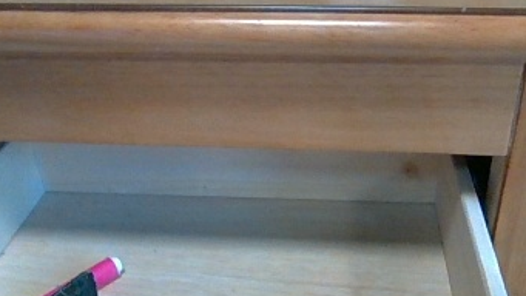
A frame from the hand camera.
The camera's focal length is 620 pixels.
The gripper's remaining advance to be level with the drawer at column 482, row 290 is 7.1 in.
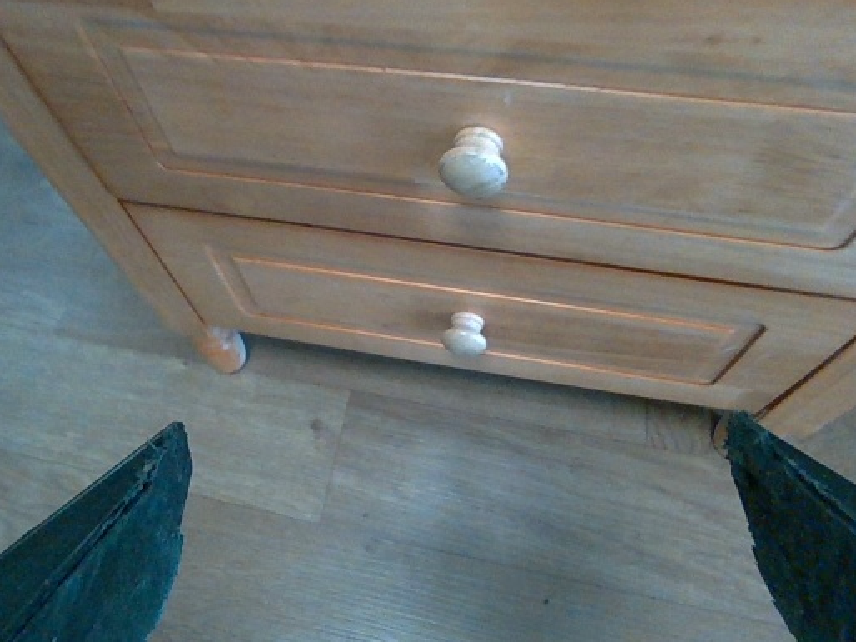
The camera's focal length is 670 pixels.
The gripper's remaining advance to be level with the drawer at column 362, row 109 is 6.8 in.
